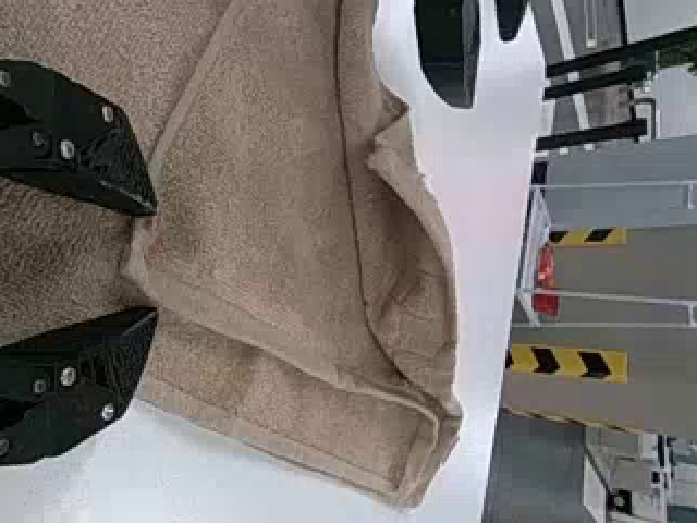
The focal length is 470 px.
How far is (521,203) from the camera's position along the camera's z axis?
695mm

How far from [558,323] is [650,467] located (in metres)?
6.790

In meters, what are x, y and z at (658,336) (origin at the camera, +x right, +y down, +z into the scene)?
(1.203, 0.292, 1.906)

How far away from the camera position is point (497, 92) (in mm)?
633

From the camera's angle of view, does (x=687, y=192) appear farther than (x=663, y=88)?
No

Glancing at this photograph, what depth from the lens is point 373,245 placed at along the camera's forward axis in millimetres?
332

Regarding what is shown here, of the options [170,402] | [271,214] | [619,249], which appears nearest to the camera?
[170,402]

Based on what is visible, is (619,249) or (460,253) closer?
(460,253)

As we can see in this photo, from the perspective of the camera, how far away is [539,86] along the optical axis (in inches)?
31.00

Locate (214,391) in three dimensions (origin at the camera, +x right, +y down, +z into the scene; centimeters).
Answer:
(-6.8, 6.5, 23.4)

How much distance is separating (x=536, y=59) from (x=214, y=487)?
31.54 inches

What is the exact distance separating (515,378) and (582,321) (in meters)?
0.427

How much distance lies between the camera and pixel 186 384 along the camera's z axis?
223 millimetres

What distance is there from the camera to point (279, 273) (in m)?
0.277

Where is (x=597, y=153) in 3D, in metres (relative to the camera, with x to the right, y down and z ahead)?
(1.316, -0.572, 2.577)

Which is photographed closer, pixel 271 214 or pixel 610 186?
pixel 271 214

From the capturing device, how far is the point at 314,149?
30.8 cm

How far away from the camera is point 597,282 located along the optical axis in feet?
7.111

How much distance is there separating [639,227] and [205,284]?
244.4 cm

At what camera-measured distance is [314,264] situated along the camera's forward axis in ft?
0.989

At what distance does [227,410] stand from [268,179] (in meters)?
0.130

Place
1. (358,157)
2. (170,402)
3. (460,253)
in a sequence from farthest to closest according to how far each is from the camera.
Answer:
1. (460,253)
2. (358,157)
3. (170,402)

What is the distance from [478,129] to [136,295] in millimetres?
473
